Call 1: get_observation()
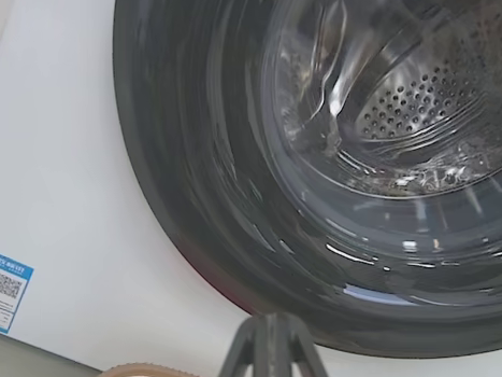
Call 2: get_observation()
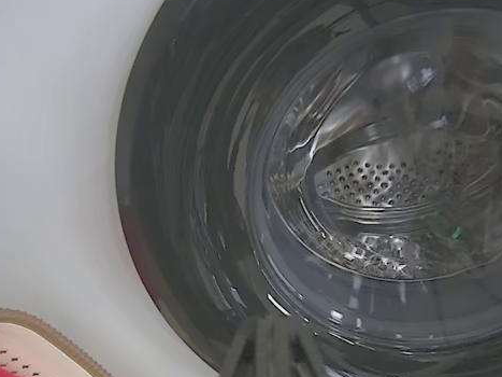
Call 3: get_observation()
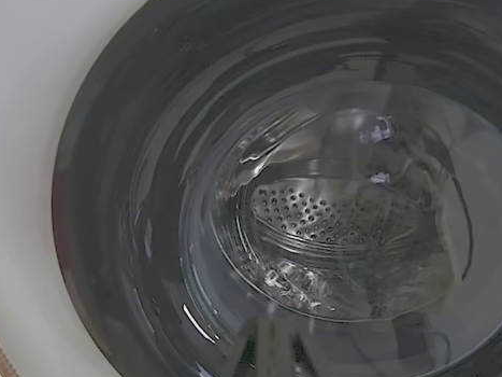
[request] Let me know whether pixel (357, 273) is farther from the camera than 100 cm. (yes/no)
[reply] no
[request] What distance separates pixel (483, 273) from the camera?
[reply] 43.5 cm
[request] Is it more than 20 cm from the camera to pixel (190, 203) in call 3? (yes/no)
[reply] yes
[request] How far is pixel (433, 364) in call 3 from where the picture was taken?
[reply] 46.7 cm
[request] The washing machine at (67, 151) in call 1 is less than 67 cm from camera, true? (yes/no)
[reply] yes
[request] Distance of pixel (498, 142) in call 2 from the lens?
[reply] 40.3 cm
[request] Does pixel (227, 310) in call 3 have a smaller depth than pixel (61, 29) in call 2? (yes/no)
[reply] no
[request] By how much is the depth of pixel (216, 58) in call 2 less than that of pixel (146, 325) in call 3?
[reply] 9.8 cm
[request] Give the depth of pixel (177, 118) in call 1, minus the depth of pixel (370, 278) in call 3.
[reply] -8.2 cm
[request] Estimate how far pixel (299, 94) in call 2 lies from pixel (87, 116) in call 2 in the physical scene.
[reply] 16.6 cm
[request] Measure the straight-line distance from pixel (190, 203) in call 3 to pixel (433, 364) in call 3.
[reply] 27.1 cm
